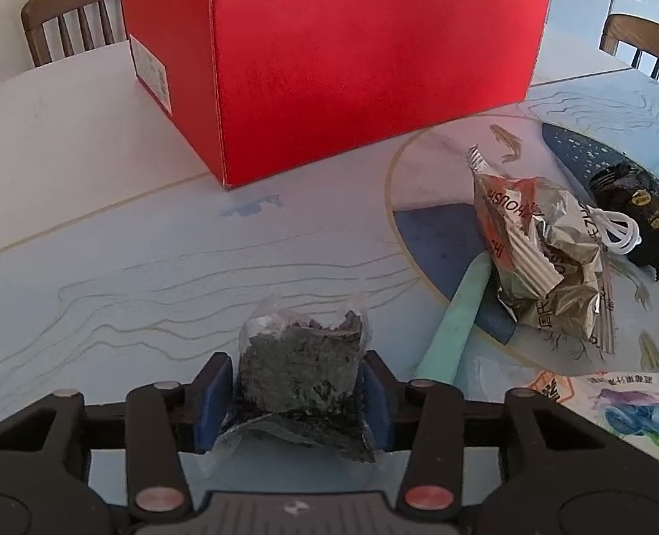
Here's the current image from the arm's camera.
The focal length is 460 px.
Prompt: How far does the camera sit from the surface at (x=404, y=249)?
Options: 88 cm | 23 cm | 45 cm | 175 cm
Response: 23 cm

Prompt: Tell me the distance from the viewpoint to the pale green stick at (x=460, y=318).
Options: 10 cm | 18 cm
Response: 18 cm

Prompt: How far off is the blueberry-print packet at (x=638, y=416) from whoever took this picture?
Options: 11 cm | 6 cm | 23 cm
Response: 11 cm

